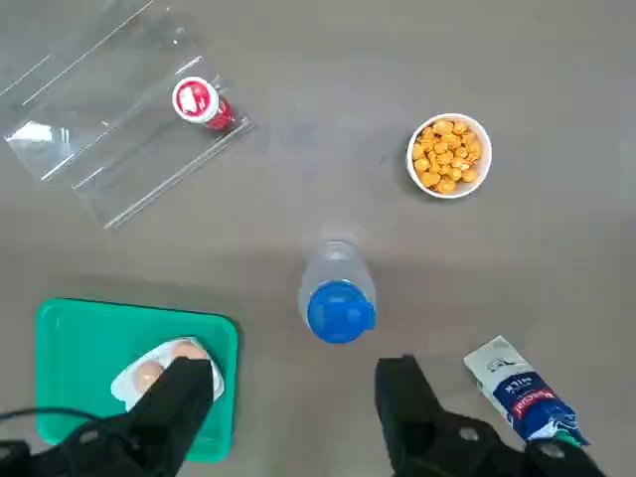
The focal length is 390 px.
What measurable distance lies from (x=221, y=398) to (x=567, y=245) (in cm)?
62.4

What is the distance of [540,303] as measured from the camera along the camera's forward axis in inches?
24.77

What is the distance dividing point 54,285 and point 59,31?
0.41 m

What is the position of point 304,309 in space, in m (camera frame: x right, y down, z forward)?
(-0.018, 0.071, 0.410)

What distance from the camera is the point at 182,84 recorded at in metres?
0.48

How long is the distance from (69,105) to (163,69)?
0.16 m

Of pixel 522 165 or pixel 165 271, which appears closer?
pixel 522 165

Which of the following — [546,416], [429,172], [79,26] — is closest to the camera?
[546,416]

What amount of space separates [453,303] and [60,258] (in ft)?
2.16

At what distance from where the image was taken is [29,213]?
0.63 metres

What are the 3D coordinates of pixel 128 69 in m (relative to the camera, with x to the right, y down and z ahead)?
(-0.299, -0.270, 0.592)

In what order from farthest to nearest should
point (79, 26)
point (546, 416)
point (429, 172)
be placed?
point (79, 26), point (429, 172), point (546, 416)

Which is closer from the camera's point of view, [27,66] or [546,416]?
[546,416]

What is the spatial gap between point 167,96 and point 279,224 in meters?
0.26

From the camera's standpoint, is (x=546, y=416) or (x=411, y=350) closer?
(x=546, y=416)

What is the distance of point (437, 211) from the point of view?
612 mm

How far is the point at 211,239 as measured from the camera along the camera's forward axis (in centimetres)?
62.7

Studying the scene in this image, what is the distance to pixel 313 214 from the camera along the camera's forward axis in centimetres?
61.7

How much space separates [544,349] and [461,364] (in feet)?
0.46

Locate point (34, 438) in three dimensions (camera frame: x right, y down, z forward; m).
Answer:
(-0.514, 0.352, 0.685)

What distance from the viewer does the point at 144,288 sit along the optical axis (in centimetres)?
64.1

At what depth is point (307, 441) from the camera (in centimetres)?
67.5

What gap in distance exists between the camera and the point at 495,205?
608 mm
